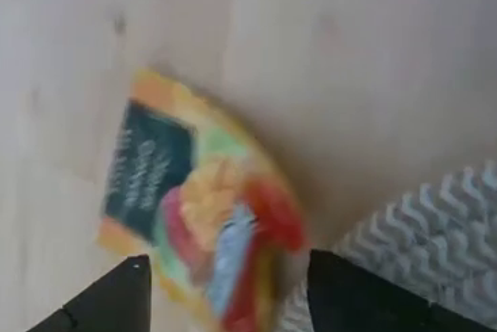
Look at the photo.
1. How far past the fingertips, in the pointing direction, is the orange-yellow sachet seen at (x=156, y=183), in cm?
Roughly 3.0 centimetres.
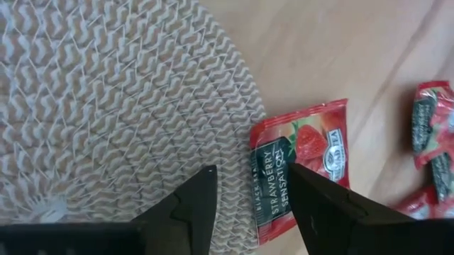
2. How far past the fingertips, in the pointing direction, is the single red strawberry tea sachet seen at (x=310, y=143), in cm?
Roughly 2.0 centimetres.
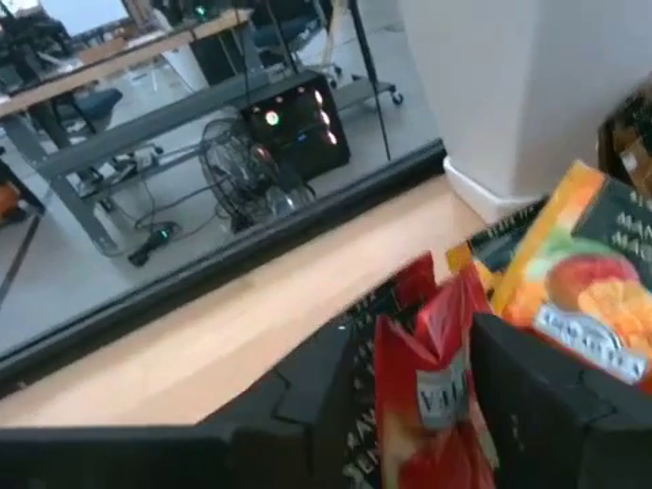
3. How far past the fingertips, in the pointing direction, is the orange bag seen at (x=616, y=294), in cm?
Roughly 2.8 centimetres.
